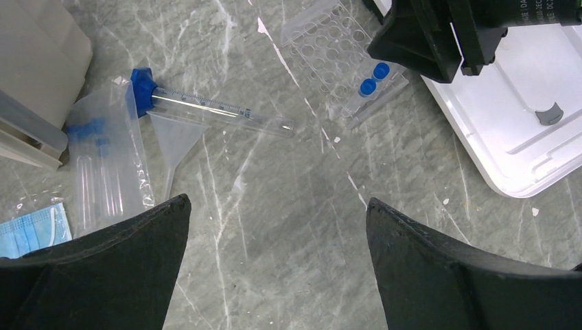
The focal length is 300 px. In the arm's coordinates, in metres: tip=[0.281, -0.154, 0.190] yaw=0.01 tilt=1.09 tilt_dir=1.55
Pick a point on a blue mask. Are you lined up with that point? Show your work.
Blue mask: at (37, 230)
Going straight down, the gripper lands at: (274, 215)
Gap right in the image ≈ -0.247 m
Gap up in the image ≈ -0.020 m
Image right, in the arm's axes = (cos(yaw), sin(yaw)) = (cos(0.01), sin(0.01)) = (1.000, 0.010)
Image up, in the arm's axes = (-sin(yaw), cos(yaw)) = (-0.010, 1.000)
Move = gap right * image right + gap up * image up = -0.247 * (1.000, 0.010) + (-0.020) * (-0.010, 1.000) = (-0.247, -0.022) m
Goal = tip + move = (0.281, -0.154) + (-0.247, -0.022) = (0.034, -0.176) m
Length of the move = sqrt((-0.247)^2 + (-0.022)^2) = 0.248 m
Lined up (within 0.02 m)? 0.248 >= 0.02, so no
